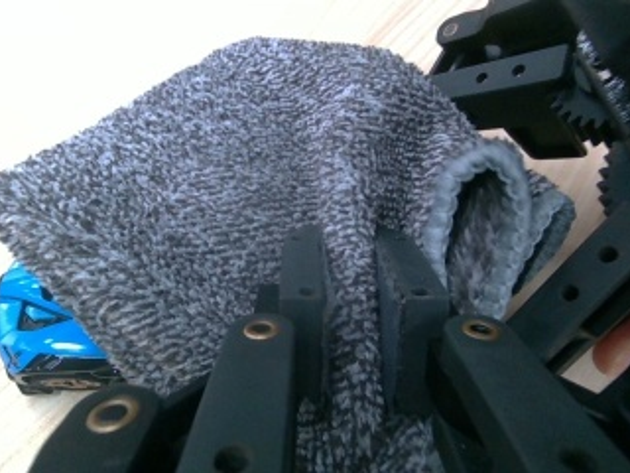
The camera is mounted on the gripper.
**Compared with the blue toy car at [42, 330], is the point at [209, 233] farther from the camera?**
No

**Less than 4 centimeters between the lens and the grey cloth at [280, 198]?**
No

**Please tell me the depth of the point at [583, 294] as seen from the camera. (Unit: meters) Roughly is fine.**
About 0.09 meters.

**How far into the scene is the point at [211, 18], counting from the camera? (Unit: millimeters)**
Around 237 millimeters.

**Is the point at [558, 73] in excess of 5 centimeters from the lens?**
Yes

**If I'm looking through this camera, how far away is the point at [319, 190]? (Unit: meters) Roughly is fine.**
It's roughly 0.11 meters from the lens.

